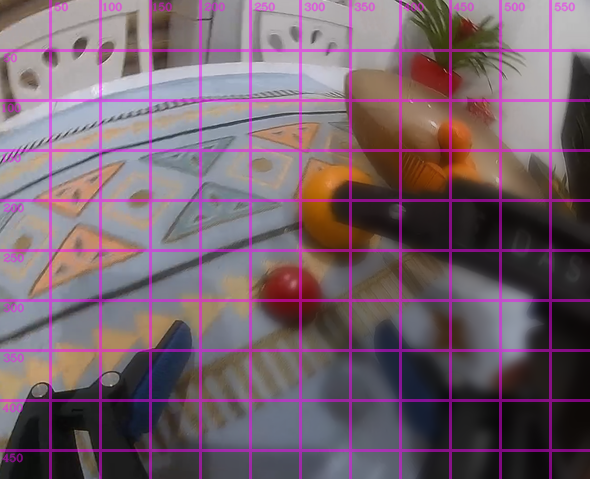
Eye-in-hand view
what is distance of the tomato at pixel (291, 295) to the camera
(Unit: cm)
13.6
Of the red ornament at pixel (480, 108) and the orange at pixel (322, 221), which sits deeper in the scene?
red ornament
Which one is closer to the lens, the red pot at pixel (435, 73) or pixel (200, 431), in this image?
pixel (200, 431)
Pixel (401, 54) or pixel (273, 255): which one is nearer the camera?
pixel (273, 255)
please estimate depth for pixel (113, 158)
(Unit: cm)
18.5
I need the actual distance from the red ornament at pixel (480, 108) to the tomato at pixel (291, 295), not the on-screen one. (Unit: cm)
77.0
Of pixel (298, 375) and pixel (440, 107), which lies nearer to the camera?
pixel (298, 375)
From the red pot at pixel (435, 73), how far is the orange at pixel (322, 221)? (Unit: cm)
69.4
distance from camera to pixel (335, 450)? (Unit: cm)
10.8
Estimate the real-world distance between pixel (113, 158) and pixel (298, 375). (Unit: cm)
21.4
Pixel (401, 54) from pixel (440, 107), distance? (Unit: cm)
50.8
